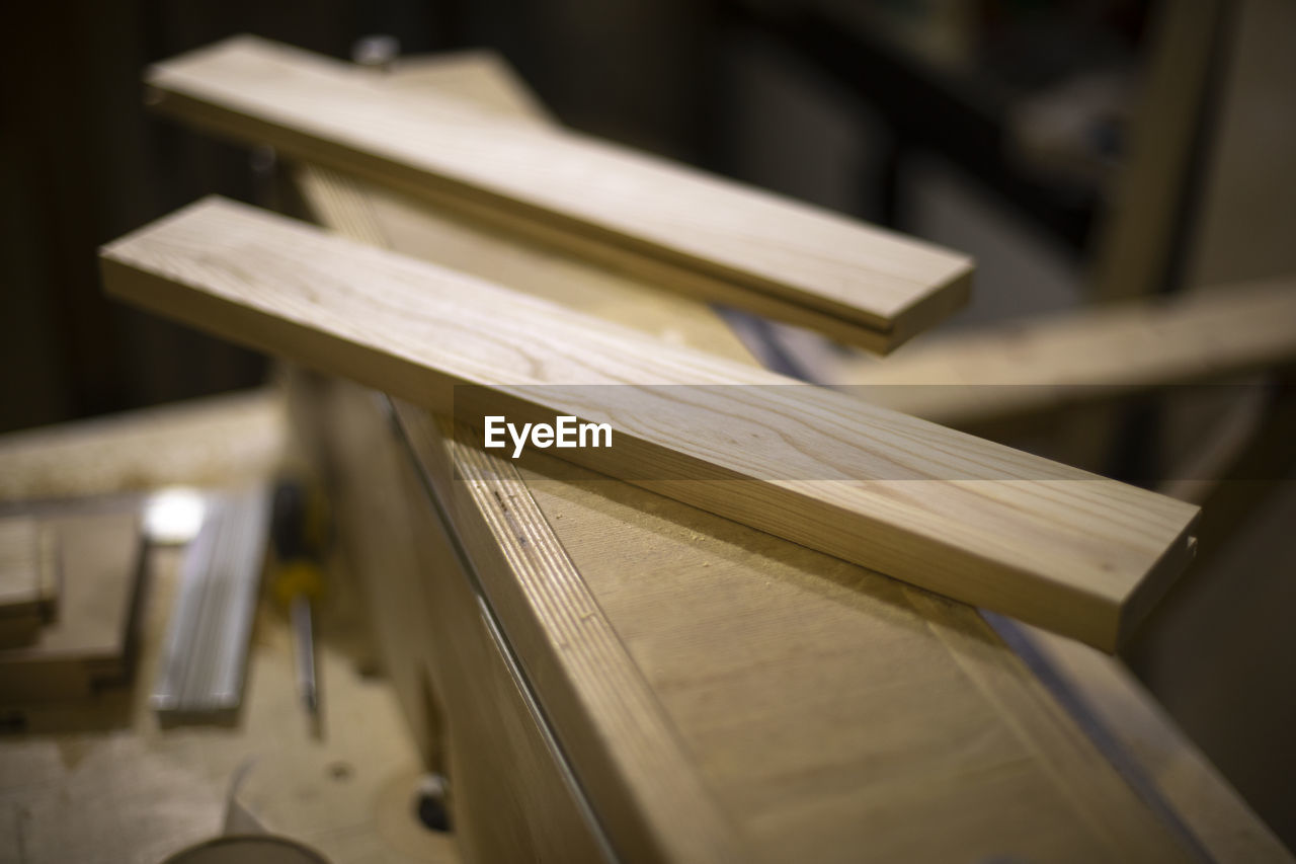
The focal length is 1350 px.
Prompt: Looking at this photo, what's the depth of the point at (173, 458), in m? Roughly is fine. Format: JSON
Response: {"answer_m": 0.90}

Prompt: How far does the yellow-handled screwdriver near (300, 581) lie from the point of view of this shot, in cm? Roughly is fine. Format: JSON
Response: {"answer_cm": 79}

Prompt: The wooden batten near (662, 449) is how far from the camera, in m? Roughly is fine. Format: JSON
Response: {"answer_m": 0.50}

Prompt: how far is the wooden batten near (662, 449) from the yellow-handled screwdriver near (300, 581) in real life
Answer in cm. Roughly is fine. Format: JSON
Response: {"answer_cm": 36}

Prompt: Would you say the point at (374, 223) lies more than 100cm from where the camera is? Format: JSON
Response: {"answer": false}

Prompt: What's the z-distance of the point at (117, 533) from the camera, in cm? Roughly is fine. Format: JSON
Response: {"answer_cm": 76}

